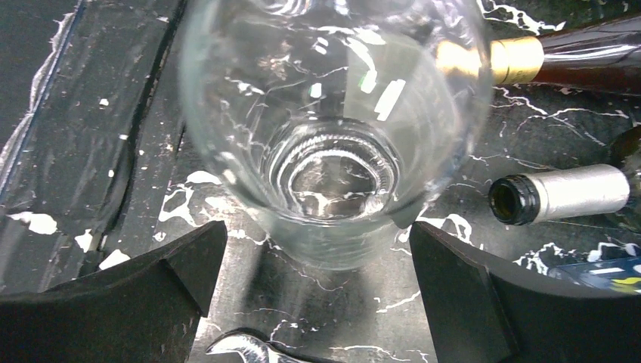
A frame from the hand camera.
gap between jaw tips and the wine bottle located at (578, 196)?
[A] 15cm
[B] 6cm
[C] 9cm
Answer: [A] 15cm
